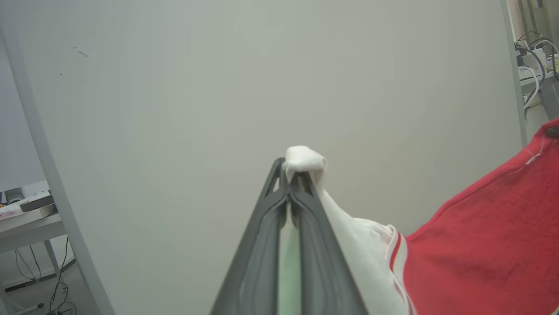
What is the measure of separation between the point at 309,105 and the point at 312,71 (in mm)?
69

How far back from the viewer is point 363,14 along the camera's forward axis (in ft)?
1.489

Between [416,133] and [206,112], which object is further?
[416,133]

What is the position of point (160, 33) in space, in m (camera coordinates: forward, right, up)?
(0.385, -0.218, 0.216)

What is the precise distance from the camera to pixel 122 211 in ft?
1.341

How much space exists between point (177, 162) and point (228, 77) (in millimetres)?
195

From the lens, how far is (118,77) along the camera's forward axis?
14.91 inches

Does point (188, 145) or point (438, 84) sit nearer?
point (188, 145)

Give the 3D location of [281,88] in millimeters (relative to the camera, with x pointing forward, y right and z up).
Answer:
(435, 5, 126)

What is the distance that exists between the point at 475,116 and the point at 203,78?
0.679 metres

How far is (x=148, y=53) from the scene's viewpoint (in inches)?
15.19

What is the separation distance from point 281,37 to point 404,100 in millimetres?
320

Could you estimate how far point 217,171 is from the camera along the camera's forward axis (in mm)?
439

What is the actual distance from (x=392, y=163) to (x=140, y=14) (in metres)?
0.617

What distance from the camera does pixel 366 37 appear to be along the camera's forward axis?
46.1 cm

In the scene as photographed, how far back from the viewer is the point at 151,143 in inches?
15.80

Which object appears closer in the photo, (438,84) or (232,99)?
(232,99)

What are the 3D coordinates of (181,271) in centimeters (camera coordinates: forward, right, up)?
(44.7, -20.8, -25.8)

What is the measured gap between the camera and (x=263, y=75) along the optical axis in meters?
0.425

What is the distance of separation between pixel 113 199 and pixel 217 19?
15.73 inches

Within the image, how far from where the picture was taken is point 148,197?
1.358ft
